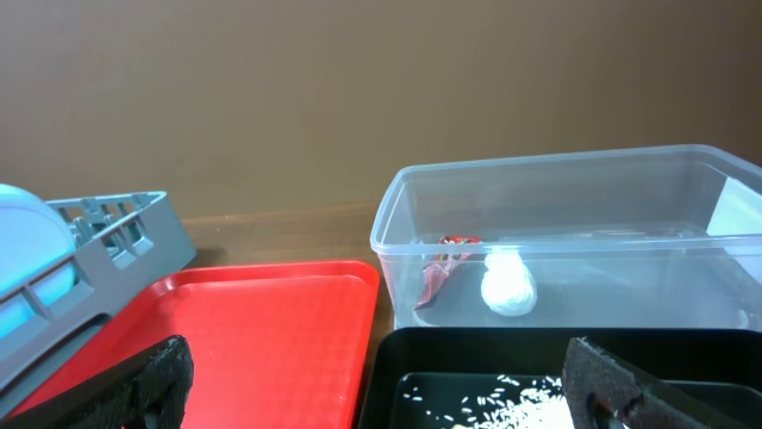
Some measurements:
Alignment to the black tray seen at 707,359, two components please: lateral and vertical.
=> 22.6 cm right / 12.9 cm down.
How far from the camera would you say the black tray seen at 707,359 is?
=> 26.3 cm.
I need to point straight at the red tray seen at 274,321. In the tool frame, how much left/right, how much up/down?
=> 11.0 cm left / 20.0 cm down.
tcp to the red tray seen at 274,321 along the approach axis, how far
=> 25.0 cm.
